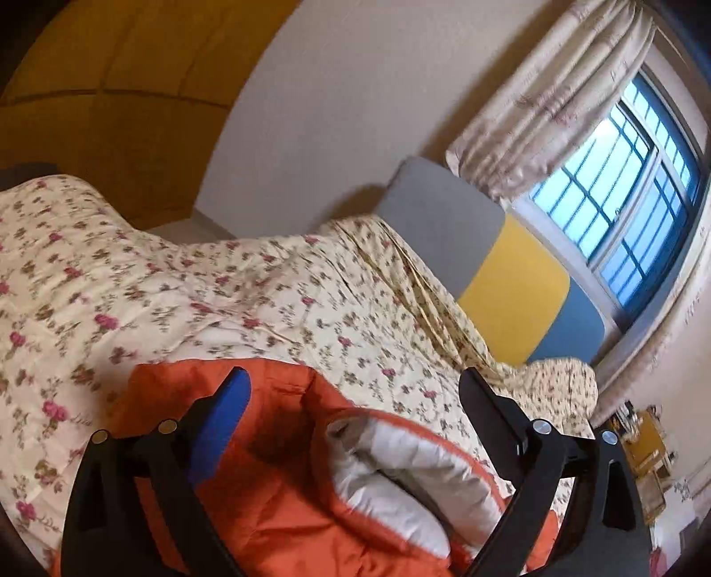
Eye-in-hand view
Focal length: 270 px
* **the flowered quilt at (221, 289) range from camera (centimeters):** 46
* **pixel (554, 300) distance from viewpoint (centimeters):** 81
* **pixel (285, 121) camera range (centimeters):** 107
* **range to pixel (357, 211) (centimeters):** 115
* **dist the flowered quilt at (221, 289) to pixel (285, 121) (centimeters):** 102
* **estimated depth of pixel (342, 177) (centimeters):** 112
